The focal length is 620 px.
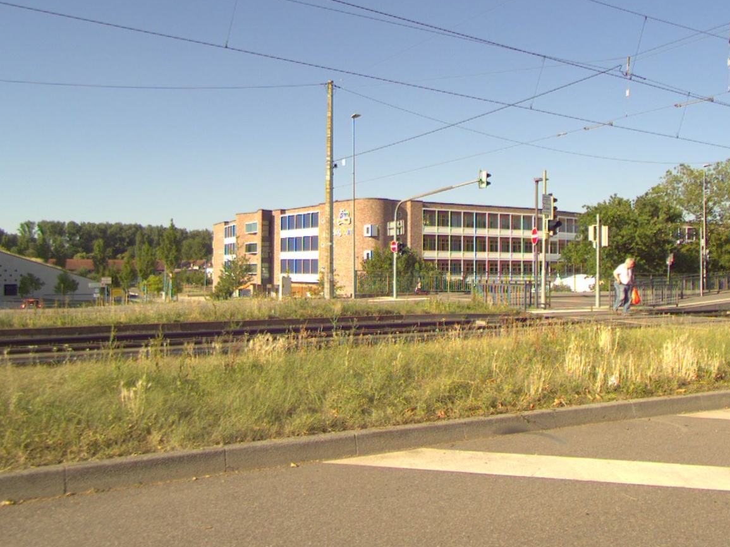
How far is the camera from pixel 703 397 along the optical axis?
6.56 m

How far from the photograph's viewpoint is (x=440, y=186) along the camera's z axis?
31.8 meters

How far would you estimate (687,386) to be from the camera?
678cm

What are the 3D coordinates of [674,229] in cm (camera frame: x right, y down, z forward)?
(2854, -392, 5812)

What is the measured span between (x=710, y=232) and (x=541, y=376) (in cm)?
5585

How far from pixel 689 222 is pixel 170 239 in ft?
146

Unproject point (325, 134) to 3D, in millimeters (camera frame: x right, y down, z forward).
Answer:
(-2297, -7598, 35238)

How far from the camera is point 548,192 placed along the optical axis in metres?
21.1

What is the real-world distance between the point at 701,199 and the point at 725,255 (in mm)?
5183

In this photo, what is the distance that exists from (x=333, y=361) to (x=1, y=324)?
818 centimetres

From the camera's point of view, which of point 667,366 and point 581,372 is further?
point 667,366

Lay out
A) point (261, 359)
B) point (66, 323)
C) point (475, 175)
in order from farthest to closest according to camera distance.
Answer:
1. point (475, 175)
2. point (66, 323)
3. point (261, 359)

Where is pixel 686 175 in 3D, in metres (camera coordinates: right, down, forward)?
(28.86, -8.50, 56.59)

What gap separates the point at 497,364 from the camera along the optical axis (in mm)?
6780

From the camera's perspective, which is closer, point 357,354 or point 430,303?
point 357,354

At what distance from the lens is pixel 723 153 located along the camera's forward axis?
180 ft

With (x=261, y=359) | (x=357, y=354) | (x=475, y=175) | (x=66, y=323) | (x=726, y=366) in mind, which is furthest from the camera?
(x=475, y=175)

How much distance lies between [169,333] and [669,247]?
168ft

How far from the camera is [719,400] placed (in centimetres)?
669

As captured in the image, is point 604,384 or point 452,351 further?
point 452,351

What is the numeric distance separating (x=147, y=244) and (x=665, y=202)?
43213 mm

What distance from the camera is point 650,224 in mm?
49787

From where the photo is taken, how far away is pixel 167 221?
41002mm
